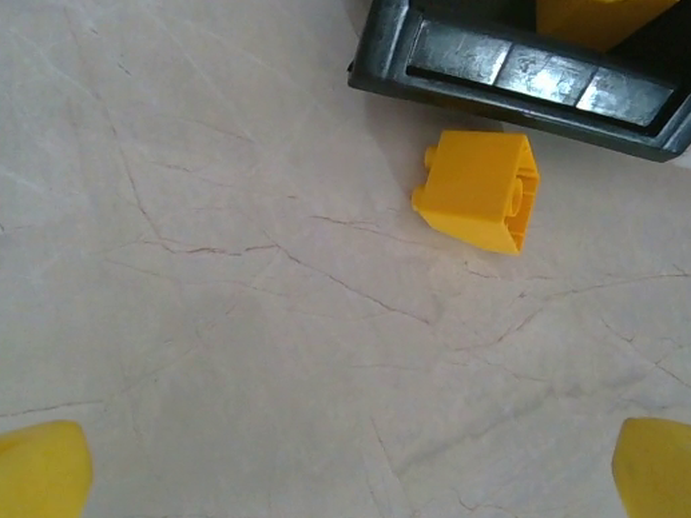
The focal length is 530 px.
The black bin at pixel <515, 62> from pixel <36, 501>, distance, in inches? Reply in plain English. A string stretched from the black bin at pixel <515, 62> to pixel <36, 501> would measure 6.3 in.
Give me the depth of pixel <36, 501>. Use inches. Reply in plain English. The camera sees pixel <36, 501> at a depth of 3.1 in.
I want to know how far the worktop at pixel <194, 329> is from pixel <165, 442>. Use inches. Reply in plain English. The estimated distance from pixel <165, 442> to the worktop at pixel <194, 329> is 1.4 in.
